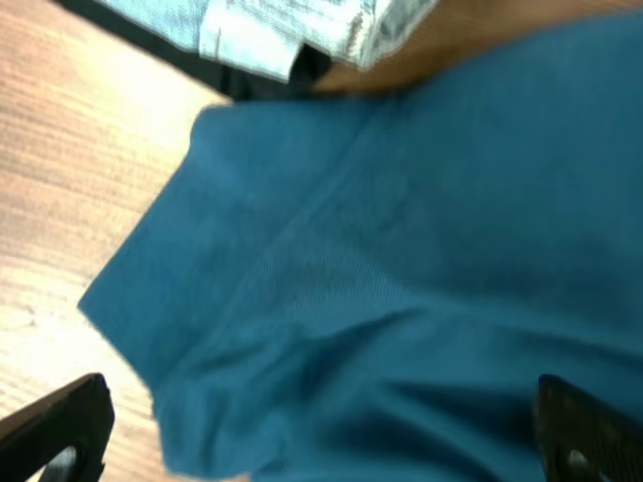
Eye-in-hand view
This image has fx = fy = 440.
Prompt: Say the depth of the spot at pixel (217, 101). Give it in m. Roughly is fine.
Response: Roughly 0.20 m from the viewpoint.

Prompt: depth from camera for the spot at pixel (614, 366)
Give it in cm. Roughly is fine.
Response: 22 cm, roughly.

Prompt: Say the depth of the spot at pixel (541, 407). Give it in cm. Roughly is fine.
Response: Somewhere near 9 cm.

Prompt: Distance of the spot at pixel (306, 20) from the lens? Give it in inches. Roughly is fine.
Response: I'd say 4 in.

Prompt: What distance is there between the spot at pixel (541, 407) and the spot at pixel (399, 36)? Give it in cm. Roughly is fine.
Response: ~11 cm

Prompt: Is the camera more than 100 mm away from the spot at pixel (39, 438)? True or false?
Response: False.

